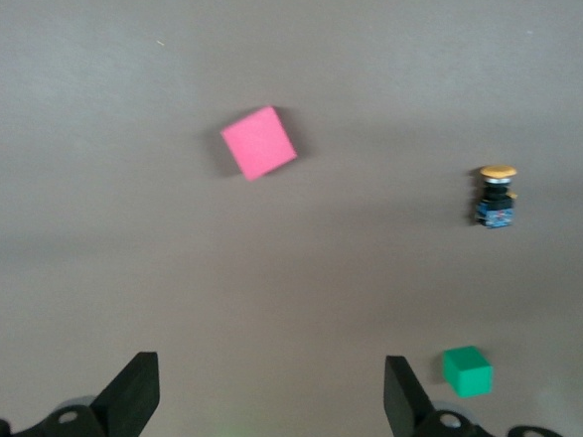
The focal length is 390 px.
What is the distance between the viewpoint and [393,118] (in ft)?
1.56

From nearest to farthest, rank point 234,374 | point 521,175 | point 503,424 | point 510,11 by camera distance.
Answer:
point 510,11 → point 521,175 → point 234,374 → point 503,424

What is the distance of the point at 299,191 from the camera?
490 millimetres

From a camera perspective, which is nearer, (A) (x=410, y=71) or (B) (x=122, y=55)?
(B) (x=122, y=55)

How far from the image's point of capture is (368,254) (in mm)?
526

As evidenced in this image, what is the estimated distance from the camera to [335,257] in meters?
0.52

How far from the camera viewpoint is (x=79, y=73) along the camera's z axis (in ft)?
1.40

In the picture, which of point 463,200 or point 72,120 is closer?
point 72,120

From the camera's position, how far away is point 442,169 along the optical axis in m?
0.50

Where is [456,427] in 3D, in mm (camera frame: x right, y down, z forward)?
(44, 55, 99)

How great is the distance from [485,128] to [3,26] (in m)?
0.56

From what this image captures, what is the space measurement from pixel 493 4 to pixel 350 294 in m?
0.40

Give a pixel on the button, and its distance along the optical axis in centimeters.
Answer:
[497, 194], 48.9 centimeters

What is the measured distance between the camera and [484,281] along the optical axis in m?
0.56

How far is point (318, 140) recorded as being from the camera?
18.68 inches

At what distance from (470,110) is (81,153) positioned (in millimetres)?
474

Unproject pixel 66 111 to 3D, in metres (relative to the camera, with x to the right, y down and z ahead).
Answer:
(-0.253, -0.120, 0.436)

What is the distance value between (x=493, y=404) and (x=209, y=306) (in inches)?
19.83
